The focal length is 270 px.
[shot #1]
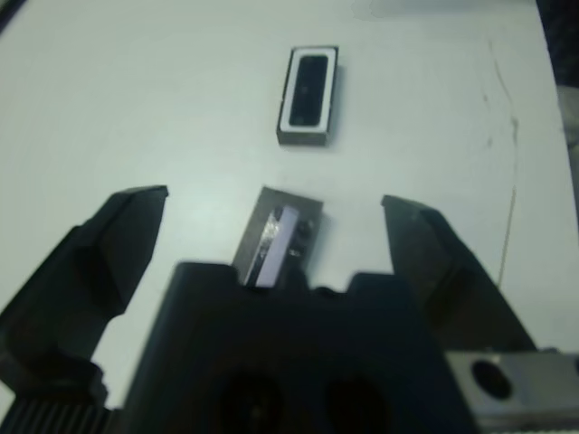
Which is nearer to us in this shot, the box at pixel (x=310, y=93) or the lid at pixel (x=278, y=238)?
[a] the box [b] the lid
b
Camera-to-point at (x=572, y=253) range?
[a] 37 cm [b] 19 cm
b
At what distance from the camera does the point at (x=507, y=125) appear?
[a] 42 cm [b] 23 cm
b
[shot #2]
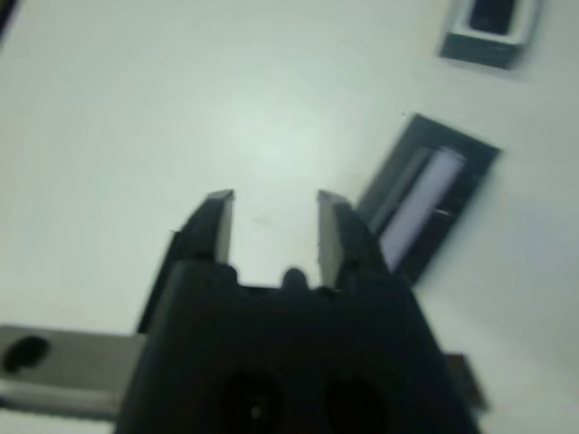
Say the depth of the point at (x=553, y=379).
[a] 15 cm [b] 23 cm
a
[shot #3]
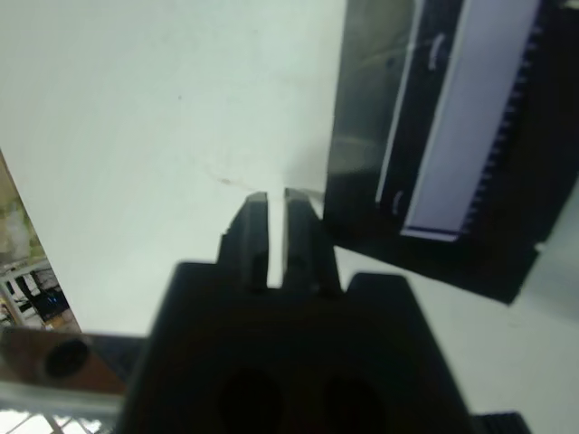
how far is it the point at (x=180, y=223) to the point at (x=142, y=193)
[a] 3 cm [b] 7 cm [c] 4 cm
c
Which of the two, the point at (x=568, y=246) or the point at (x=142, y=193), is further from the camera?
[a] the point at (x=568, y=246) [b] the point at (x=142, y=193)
b
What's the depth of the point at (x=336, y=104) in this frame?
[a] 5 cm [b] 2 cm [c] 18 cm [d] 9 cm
d
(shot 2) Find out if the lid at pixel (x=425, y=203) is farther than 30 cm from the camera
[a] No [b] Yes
a
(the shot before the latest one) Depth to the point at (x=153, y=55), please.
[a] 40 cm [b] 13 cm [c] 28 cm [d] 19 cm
c
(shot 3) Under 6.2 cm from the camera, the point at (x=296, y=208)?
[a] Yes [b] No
b
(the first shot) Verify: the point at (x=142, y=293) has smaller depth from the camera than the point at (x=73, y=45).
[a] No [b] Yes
b
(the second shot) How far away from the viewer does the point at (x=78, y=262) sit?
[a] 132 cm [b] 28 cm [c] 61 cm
b
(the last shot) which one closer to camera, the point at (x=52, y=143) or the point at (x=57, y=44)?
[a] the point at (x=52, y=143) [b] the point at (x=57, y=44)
b
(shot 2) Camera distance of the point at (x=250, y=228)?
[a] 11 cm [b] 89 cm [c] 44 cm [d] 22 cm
d
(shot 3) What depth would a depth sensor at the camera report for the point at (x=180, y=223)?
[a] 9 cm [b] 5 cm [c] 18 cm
c
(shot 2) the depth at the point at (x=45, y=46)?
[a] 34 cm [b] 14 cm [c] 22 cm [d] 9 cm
a
